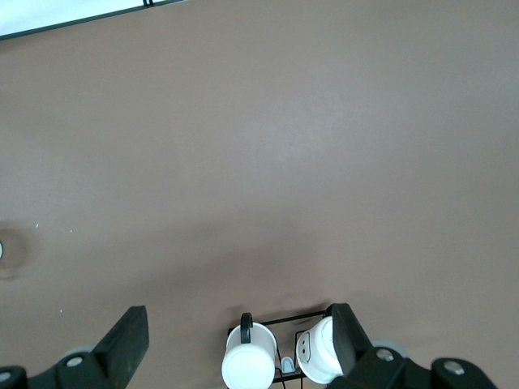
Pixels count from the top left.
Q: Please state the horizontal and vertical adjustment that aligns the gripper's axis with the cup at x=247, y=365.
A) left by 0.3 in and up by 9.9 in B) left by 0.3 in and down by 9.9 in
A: B
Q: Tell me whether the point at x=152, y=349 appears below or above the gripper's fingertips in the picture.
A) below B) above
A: A
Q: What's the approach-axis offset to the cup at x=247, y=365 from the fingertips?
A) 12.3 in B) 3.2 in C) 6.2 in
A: A
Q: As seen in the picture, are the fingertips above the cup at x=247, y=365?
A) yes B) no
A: A
